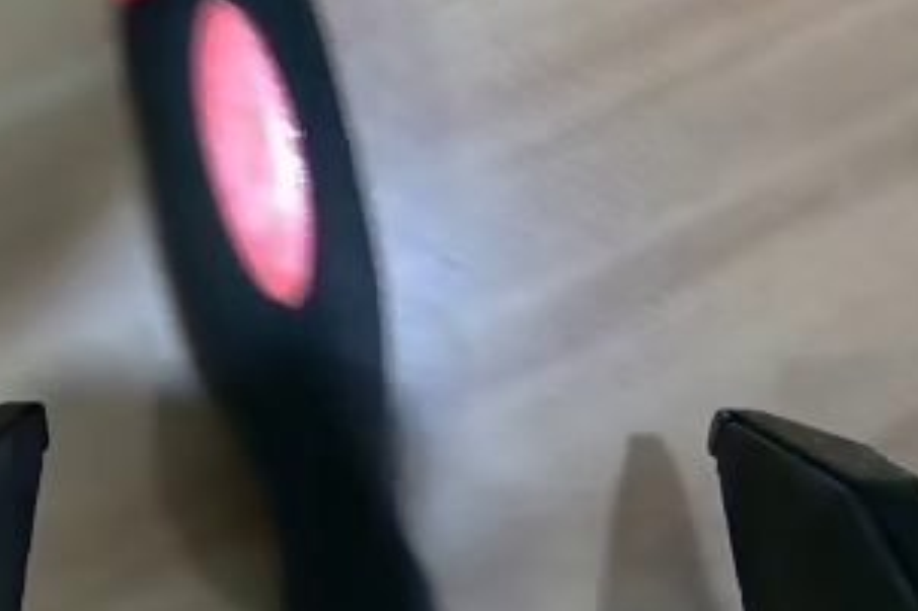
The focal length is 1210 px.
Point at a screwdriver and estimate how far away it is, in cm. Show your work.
Position in the image: (269, 278)
Endpoints: (217, 403), (386, 362)
Size in the image = sqrt((386 - 217)^2 + (403 - 362)^2) = 174 px
True size: about 2.0 cm
Distance = focal length * true size / size in the image = 1210 * 2.0 / 174 = 13.9 cm
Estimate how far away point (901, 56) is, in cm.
14.7
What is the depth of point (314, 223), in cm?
12.9
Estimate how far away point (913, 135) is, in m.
0.15
